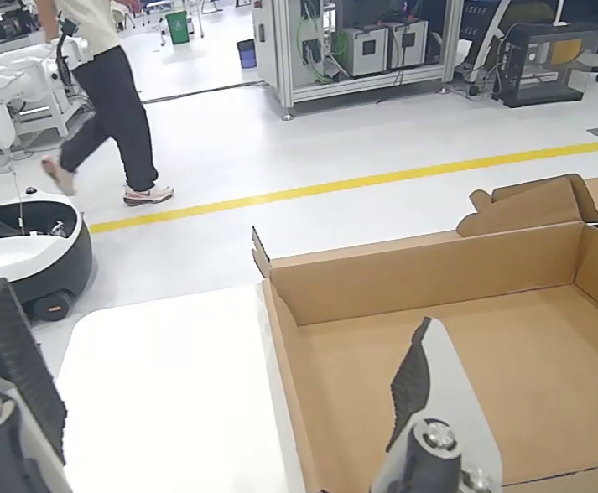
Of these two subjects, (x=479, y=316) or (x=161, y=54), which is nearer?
(x=479, y=316)

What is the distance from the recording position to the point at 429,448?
0.081 m

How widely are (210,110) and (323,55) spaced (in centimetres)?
100.8

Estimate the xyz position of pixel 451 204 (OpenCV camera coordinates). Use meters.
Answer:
(0.665, -0.177, 1.977)

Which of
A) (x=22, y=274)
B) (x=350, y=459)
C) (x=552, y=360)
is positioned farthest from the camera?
(x=22, y=274)

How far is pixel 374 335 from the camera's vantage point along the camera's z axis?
0.405m

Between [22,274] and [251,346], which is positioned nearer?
[251,346]

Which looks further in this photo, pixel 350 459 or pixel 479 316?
pixel 479 316

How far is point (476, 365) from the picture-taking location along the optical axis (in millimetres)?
370

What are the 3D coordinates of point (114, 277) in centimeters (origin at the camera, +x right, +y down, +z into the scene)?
(-81.2, 12.9, 167.5)

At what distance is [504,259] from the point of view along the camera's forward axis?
1.441 ft

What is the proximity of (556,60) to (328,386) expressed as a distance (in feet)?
10.604

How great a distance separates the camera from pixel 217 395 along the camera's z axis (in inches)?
14.11

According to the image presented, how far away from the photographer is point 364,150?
251.9 centimetres

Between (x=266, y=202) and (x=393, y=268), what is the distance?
5.689ft

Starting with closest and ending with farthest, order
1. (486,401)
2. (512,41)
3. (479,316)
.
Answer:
(486,401), (479,316), (512,41)

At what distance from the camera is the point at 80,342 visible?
1.336 ft

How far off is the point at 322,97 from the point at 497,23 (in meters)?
1.190

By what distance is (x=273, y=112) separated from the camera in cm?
320.9

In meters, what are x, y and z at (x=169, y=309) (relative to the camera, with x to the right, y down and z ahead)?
(-0.150, 0.073, 0.452)

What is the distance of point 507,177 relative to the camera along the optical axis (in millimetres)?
2156

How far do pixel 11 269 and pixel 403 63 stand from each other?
9.530 ft

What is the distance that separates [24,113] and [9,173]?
0.653m
